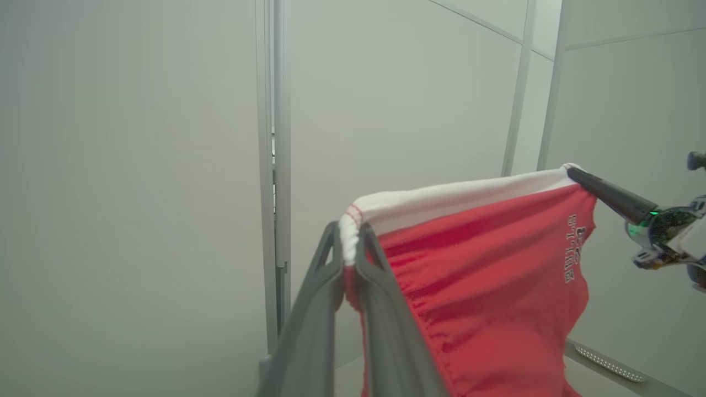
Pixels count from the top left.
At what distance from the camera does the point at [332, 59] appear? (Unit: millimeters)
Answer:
626 mm
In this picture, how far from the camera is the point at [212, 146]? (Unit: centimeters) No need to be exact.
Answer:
55 cm
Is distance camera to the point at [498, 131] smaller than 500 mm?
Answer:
no
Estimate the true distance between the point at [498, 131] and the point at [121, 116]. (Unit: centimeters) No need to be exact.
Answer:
116 cm
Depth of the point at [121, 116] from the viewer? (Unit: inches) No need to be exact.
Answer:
18 in
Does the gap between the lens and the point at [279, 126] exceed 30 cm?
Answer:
yes
